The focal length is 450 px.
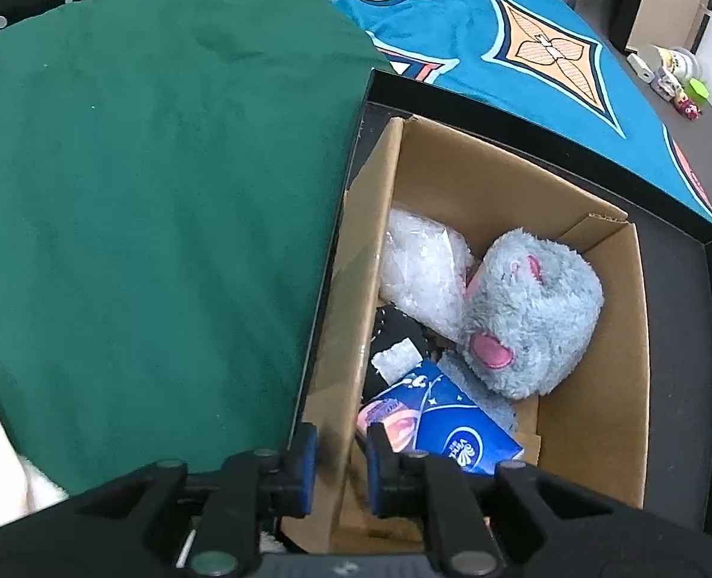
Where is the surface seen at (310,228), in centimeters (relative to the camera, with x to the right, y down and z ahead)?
(-2.9, -3.8, 27.6)

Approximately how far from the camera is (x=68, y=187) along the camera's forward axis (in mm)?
245

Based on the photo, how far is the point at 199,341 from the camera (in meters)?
0.23

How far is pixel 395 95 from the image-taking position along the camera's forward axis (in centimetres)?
32.4

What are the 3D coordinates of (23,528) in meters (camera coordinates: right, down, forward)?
(-0.057, 0.039, 0.051)

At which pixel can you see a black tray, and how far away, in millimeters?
[690,312], 341 millimeters

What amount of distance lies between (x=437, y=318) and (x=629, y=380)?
109 mm

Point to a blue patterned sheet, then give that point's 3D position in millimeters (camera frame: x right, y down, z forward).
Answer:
(547, 50), at (225, -285, 433)

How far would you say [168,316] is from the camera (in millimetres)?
235

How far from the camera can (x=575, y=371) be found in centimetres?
23.4

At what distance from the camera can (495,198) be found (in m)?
0.23

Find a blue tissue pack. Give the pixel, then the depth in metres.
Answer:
(446,428), 0.187 metres

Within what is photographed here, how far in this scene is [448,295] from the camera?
23.3 centimetres

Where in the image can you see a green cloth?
[112,199]

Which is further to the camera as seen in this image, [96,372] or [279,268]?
[279,268]

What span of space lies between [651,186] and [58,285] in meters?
0.48

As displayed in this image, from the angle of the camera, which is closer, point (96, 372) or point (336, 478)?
point (336, 478)

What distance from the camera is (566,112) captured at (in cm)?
39.8

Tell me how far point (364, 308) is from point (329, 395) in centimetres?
3.8

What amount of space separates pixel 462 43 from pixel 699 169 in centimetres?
43.7

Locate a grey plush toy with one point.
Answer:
(529,312)

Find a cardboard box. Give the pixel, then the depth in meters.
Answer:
(607,348), 0.214 meters

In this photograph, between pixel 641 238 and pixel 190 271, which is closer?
pixel 190 271
